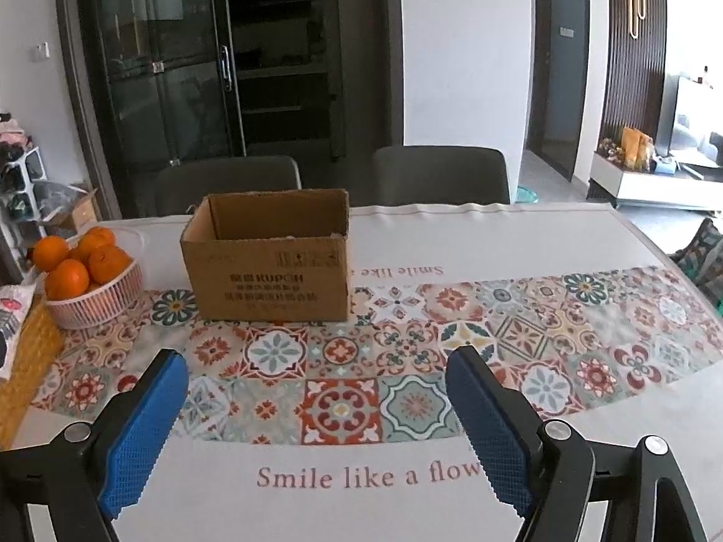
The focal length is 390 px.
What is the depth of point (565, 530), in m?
0.04
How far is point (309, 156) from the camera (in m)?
3.25
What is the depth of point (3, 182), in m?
1.51
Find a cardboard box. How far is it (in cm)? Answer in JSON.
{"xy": [262, 256], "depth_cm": 50.5}
